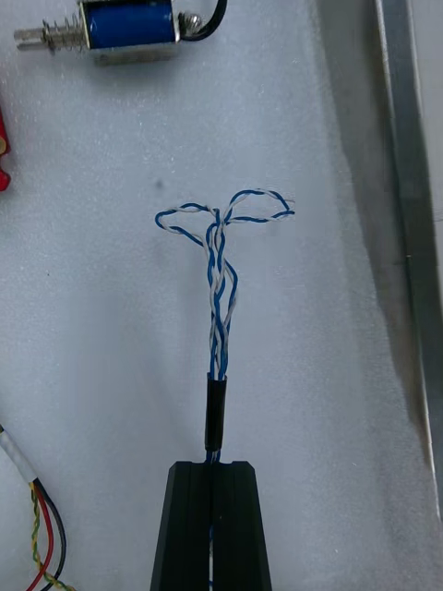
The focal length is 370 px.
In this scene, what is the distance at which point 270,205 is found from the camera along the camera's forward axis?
0.470 ft

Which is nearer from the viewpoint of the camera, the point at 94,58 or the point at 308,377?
the point at 94,58

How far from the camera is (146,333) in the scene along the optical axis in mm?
146

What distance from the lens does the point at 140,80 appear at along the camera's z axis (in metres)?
0.13

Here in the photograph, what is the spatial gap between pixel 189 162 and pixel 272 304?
64 millimetres

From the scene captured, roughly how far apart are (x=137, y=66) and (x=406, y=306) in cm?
14.2

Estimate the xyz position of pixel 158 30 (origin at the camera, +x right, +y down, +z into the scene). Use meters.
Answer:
(-0.017, -0.082, 0.112)

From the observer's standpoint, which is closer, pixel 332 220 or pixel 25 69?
pixel 25 69

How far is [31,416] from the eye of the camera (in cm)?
14.6

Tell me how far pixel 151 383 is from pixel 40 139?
10.0cm

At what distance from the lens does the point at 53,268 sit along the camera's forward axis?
0.447ft

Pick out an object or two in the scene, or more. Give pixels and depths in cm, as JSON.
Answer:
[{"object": "metal tray", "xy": [401, 139], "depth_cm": 11.8}]

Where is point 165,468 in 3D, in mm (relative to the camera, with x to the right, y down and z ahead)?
(-21, 75, 157)

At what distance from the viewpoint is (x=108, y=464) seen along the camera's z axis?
154 millimetres

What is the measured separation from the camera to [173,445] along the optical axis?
156 millimetres

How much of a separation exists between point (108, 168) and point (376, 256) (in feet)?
0.37

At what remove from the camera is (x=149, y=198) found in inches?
5.37

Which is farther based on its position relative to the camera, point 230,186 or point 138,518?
point 138,518
